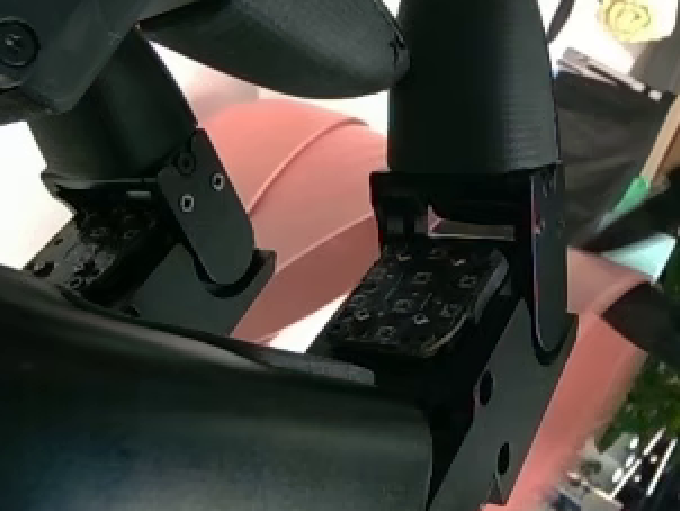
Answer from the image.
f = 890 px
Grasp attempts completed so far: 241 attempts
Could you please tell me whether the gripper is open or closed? I'm afraid I can't tell for certain, as the fingers are only partly in view and their tips aren't clearly shown.
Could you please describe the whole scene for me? Black, jointed parts of a robotic hand fill most of the view, with screws and exposed textured panels visible. Behind them is a large, smooth pink object against a bright surface. The background on the right is blurry and cluttered, with some green and a pale yellow flower-like shape near the top.
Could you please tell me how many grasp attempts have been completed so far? So far, 241 grasp attempts have been completed.
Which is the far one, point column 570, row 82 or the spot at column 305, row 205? point column 570, row 82
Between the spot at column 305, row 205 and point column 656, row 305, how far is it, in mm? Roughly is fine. about 144 mm
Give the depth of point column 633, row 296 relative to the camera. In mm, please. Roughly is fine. about 345 mm
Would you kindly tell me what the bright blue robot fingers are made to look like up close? The robot fingers are actually black rather than bright blue, with jointed segments and visible screws.
